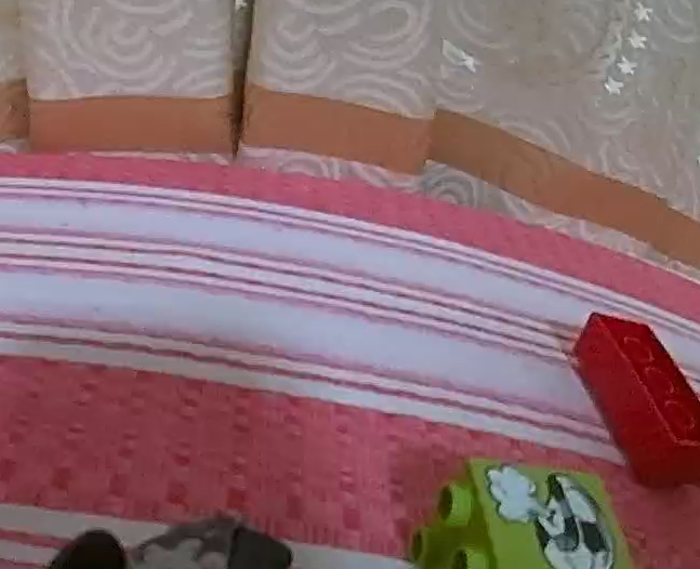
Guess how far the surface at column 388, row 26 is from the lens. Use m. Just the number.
0.280
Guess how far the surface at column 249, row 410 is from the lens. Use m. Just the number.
0.176
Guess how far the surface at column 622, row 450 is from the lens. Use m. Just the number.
0.213
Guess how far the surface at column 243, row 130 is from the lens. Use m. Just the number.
0.306
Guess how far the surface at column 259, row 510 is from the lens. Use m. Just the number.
0.148
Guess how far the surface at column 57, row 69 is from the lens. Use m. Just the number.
0.269
